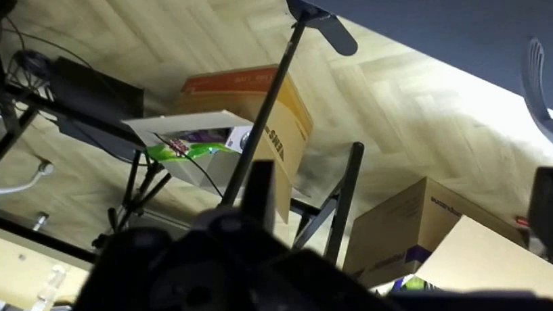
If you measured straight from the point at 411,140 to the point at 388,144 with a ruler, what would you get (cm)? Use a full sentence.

The point at 411,140 and the point at 388,144 are 8.9 cm apart.

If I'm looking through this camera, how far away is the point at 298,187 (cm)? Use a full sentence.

The point at 298,187 is at a depth of 227.2 cm.

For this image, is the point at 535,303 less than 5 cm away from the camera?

No

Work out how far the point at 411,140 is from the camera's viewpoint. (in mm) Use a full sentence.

The range from the camera to the point at 411,140 is 1792 mm.

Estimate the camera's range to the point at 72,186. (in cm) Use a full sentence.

Along the camera's viewing axis, the point at 72,186 is 303.0 cm out.

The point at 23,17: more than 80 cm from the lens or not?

Yes

